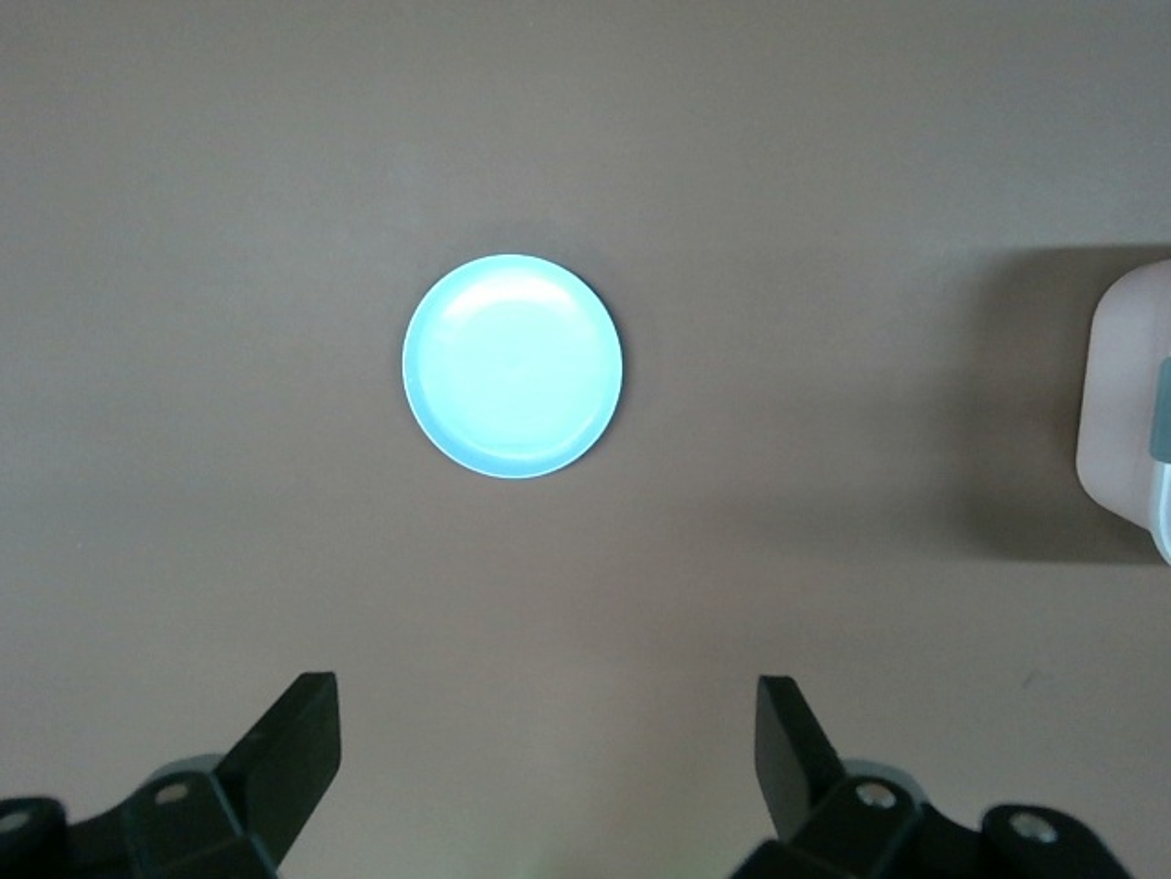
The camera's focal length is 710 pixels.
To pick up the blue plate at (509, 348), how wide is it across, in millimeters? Somewhere near 185 mm.
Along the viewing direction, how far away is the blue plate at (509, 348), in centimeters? Looks like 60.1 cm.
